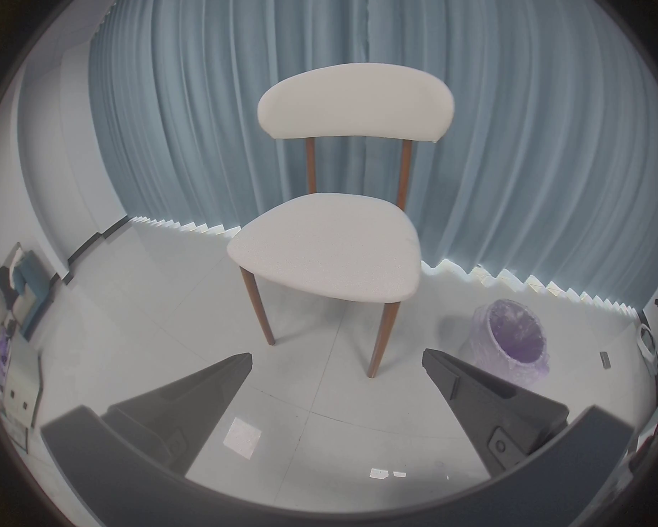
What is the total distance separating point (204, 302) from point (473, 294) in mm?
1320

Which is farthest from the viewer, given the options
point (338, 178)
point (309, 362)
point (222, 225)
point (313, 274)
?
point (222, 225)

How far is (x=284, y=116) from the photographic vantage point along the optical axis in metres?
0.394

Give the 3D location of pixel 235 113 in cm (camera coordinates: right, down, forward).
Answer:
(-45.6, -72.2, 68.6)

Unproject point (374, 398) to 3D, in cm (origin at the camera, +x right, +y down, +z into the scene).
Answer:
(14.0, 42.4, 49.5)

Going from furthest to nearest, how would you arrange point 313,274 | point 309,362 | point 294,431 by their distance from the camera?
point 309,362, point 294,431, point 313,274

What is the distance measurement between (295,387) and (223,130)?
3.857 feet

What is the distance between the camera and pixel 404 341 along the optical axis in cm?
63.4

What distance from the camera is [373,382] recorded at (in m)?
0.533

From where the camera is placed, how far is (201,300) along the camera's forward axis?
2.634ft

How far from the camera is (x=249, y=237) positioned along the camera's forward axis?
1.263ft

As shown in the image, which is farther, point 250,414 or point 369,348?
point 369,348

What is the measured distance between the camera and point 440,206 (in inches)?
27.80

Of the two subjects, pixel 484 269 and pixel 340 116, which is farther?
pixel 484 269

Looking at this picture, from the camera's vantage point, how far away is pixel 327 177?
2.560 ft

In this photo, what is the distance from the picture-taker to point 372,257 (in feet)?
1.053

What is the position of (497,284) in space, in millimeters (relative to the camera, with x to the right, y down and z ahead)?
(913, 118, 785)

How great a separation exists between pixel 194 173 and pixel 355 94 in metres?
1.166

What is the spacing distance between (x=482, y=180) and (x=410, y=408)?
0.903 metres

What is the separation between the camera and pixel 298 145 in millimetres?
718

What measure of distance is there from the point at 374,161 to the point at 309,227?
461 mm

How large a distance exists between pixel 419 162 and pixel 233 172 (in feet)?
3.031
